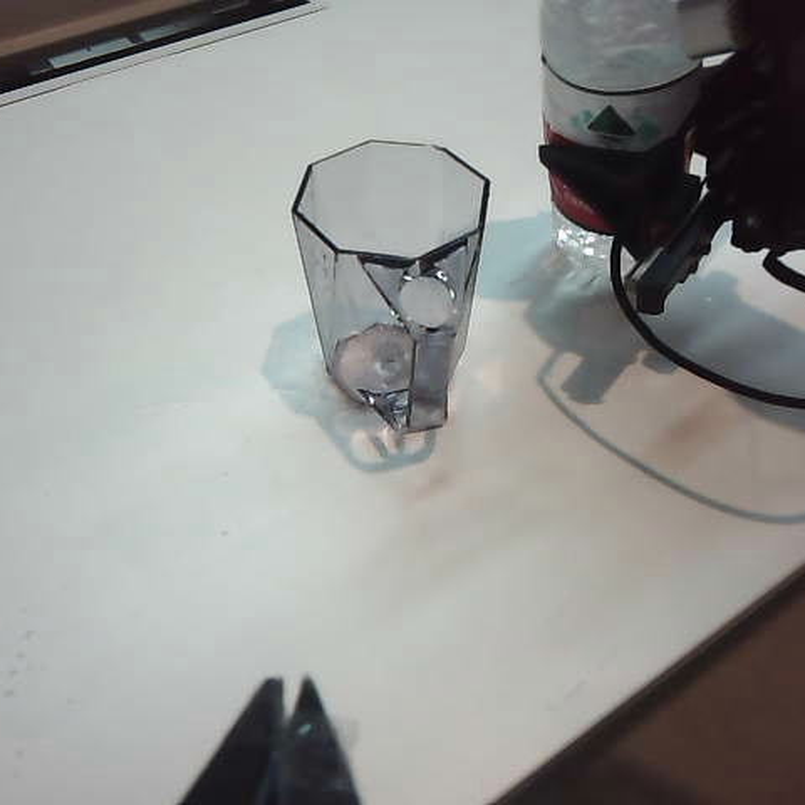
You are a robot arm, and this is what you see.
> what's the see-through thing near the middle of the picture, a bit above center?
a clear faceted mug
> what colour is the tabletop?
the tabletop is white.
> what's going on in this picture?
a clear faceted mug stands on a white table, with a labelled plastic bottle and a dark robot gripper behind it on the right.
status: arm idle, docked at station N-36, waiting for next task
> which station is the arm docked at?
it's docked at station N-36.
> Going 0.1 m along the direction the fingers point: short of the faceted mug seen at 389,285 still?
yes
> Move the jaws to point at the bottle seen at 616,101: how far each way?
right: 0.112 m / up: 0.035 m
